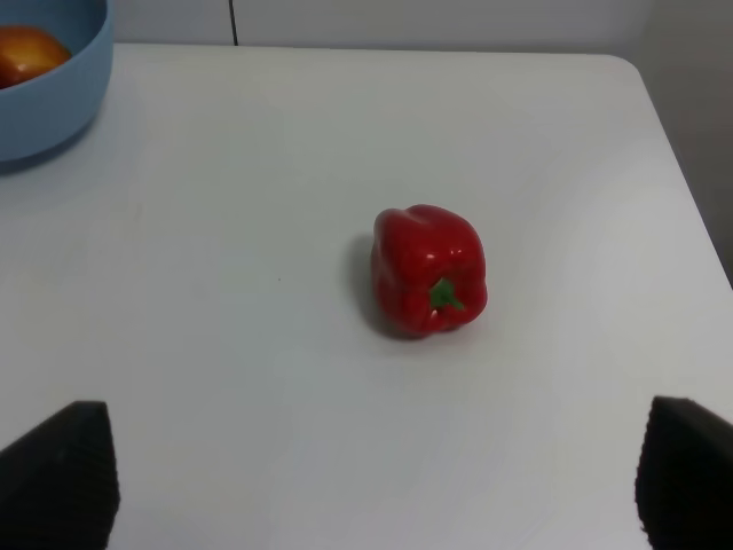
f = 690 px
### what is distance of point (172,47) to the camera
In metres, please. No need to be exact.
About 0.64 metres.

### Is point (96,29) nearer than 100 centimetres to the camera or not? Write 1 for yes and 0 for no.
1

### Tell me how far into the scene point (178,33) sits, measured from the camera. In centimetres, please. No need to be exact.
It's about 63 centimetres away.

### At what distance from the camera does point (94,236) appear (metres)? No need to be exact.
0.50 metres.

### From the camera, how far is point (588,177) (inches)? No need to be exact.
The camera is 22 inches from point (588,177).

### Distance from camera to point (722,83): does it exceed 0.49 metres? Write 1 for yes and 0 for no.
1

